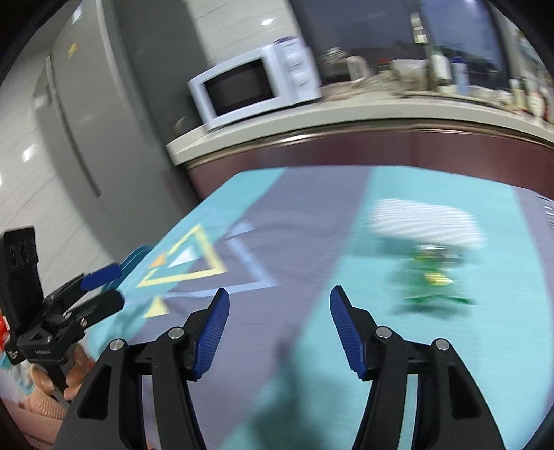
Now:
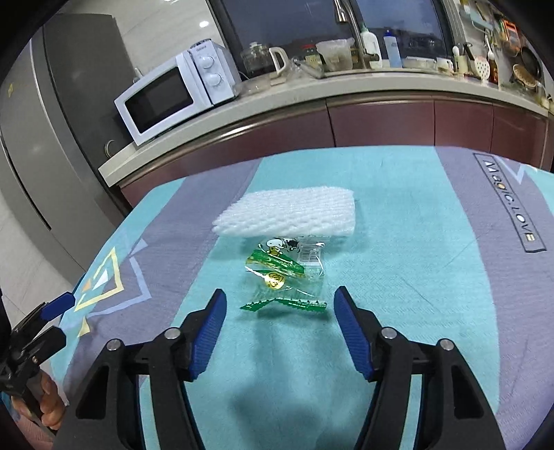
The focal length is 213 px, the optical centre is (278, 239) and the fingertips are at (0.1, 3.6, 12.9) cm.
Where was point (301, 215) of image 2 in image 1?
[447, 228]
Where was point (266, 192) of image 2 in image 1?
[401, 201]
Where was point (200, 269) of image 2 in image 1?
[336, 263]
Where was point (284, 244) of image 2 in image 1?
[434, 250]
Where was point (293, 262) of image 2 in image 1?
[434, 266]
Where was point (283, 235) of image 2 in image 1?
[431, 242]
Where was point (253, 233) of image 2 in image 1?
[407, 236]
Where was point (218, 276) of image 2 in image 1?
[362, 271]
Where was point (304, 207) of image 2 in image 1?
[446, 221]
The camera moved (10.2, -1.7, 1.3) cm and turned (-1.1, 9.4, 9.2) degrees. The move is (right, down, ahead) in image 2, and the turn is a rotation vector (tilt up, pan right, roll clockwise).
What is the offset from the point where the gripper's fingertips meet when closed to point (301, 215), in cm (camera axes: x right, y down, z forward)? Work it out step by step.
Match in image 1: (447, 228)
Lens distortion: too large to triangulate
Depth: about 15.9 cm
Right of the camera = (x - centre x) * depth / focal length = (301 - 278) * 15.9 / 213 = 1.7 cm
Down from the camera = (y - centre y) * depth / focal length = (215 - 239) * 15.9 / 213 = -1.8 cm
Offset = (right, down, depth) - fingertips = (1.7, -1.8, 15.9) - (0.1, 3.6, 12.9) = (1.6, -5.4, 3.0) cm
Is that point where the fingertips would close? no
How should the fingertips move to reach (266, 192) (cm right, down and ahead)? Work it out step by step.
Match in image 1: (401, 201)
Lens distortion: too large to triangulate
Depth: about 20.5 cm
Right of the camera = (x - centre x) * depth / focal length = (266 - 278) * 20.5 / 213 = -1.2 cm
Down from the camera = (y - centre y) * depth / focal length = (192 - 239) * 20.5 / 213 = -4.5 cm
Offset = (right, down, depth) - fingertips = (-1.2, -4.5, 20.5) - (0.1, 3.6, 12.9) = (-1.3, -8.1, 7.6) cm
Is that point where the fingertips would close? no
